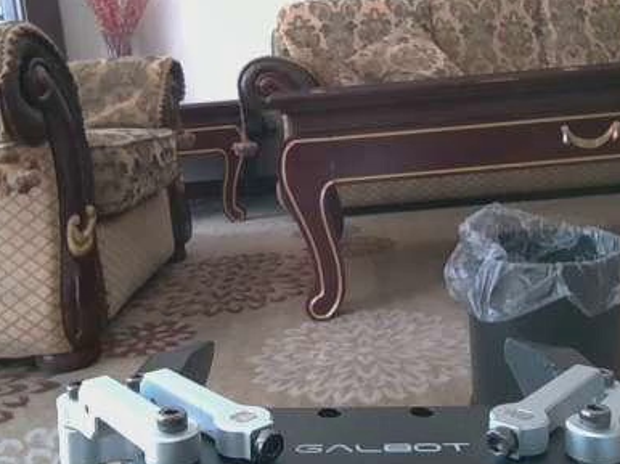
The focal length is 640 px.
(1) Give me the difference in range between the spot at pixel <519, 13> and the spot at pixel <40, 284>, the first being farther. I need it in m.
Solution: About 1.78 meters.
(2) dist the spot at pixel <506, 13> to the spot at pixel <445, 55>? I need it in m.
Solution: Straight line: 0.39 meters.
(3) What's the spatial distance between the spot at pixel <121, 344> and the spot at pixel <400, 12>? I need it in m.
Solution: Straight line: 2.22 meters.
(4) I'd like the distance from the camera to the spot at pixel <445, 55>. I need it in m.
Solution: Roughly 2.92 meters.
(5) ok so the spot at pixel <400, 12> and the spot at pixel <77, 71>, which one is further away from the camera in this shot
Solution: The spot at pixel <400, 12>, I'd say.
(6) For this image, is the spot at pixel <121, 344> less than 2.2 meters away from the camera?
Solution: Yes
(7) Give me the range from the camera to the spot at pixel <506, 13>. I need it in m.
Solution: Its depth is about 2.99 meters.
